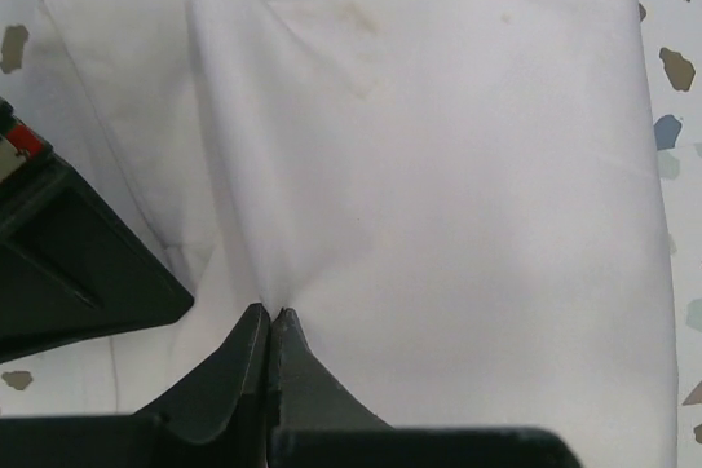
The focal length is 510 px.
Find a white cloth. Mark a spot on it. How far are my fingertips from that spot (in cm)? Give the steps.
Where the fingertips would meet: at (272, 316), depth: about 14.8 cm
White cloth: at (435, 126), depth: about 18.7 cm
Forward = object depth - fingertip depth = 18.7 - 14.8 = 3.9 cm
Right of the fingertips: about 5.8 cm
Down from the fingertips: about -6.4 cm
Straight-line distance = sqrt(forward^2 + right^2 + down^2) = sqrt(3.9^2 + 5.8^2 + (-6.4)^2) = 9.5 cm
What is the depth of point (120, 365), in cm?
20.5
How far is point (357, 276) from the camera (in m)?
0.184
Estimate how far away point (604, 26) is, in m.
0.181
